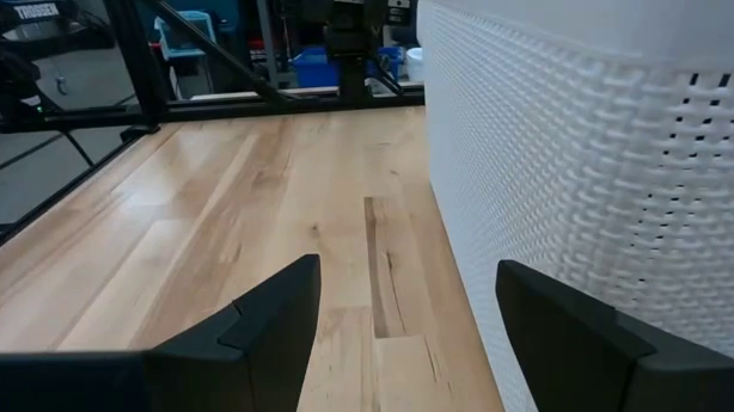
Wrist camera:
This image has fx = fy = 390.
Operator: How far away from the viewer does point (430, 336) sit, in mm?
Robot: About 266 mm
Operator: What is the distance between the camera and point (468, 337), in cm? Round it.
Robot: About 26 cm
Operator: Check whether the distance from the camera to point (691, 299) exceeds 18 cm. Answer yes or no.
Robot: No
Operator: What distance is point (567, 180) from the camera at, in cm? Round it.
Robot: About 10 cm
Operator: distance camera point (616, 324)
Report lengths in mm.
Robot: About 67 mm
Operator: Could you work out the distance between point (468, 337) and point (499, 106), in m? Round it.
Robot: About 0.17 m
